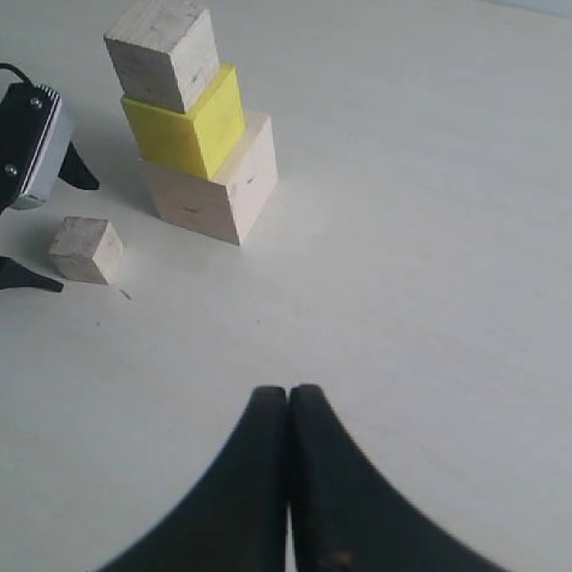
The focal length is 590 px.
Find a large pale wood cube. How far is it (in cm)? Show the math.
Pixel: (160, 45)
Opposite edges: (109, 56), (218, 56)
Size in the image = 218 - 109 = 109 px
Actual size ~ 7.0 cm
Distance from the camera = focal length * actual size / size in the image = 590 * 7.0 / 109 = 37.9 cm
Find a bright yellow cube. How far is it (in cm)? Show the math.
Pixel: (192, 143)
Opposite edges: (139, 147), (243, 112)
Size in the image = sqrt((243 - 139)**2 + (147 - 112)**2) = 110 px
Actual size ~ 8.3 cm
Distance from the camera = focal length * actual size / size in the image = 590 * 8.3 / 110 = 44.5 cm
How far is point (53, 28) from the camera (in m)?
0.715
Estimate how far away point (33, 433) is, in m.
0.438
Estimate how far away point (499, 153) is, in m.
0.541
